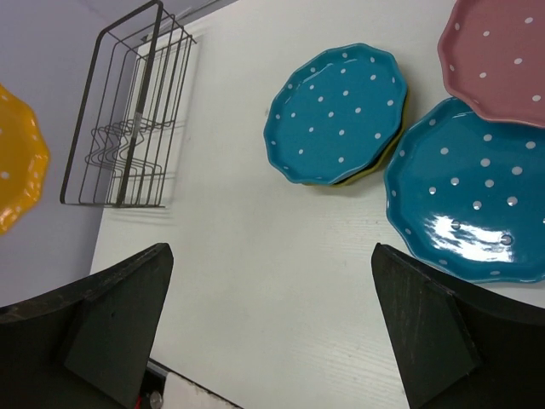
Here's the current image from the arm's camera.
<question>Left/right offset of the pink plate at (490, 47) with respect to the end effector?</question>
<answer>21.8 cm right.</answer>
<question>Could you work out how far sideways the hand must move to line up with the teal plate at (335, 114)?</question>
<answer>8.4 cm right.</answer>
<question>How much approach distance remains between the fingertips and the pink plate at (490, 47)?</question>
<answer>25.1 cm.</answer>
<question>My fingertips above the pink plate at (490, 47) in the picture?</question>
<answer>No.</answer>
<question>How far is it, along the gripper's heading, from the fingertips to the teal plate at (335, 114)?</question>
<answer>28.8 cm.</answer>
